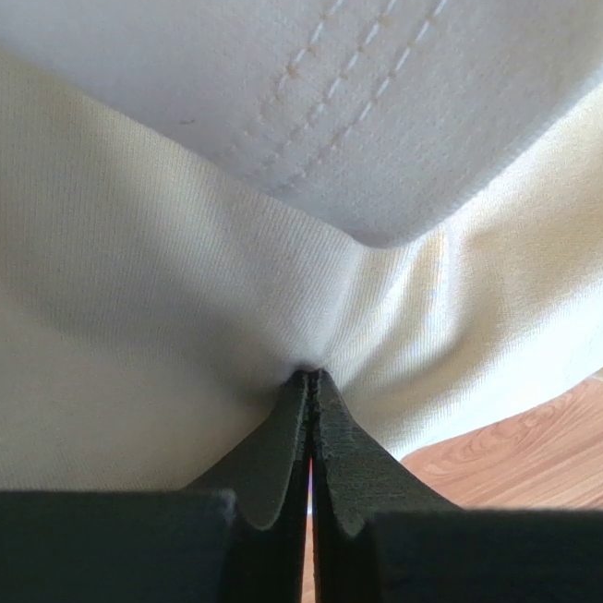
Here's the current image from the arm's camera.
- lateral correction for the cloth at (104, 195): left
